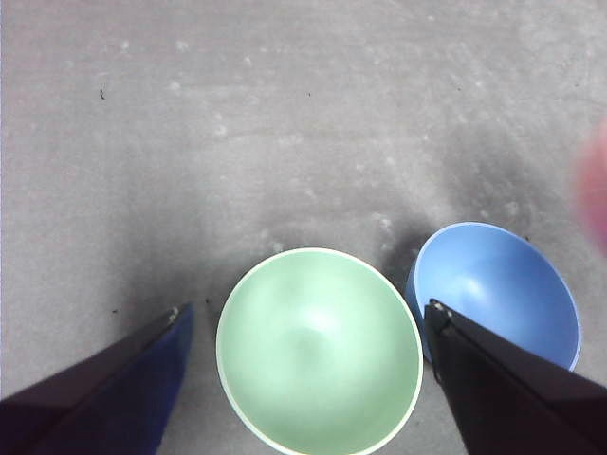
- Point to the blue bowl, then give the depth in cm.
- [498, 295], 42 centimeters
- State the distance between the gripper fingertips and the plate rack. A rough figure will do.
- I'd need a view that shows the plate rack, and this one doesn't.
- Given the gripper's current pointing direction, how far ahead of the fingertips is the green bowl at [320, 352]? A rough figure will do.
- Looks like 20 centimeters.
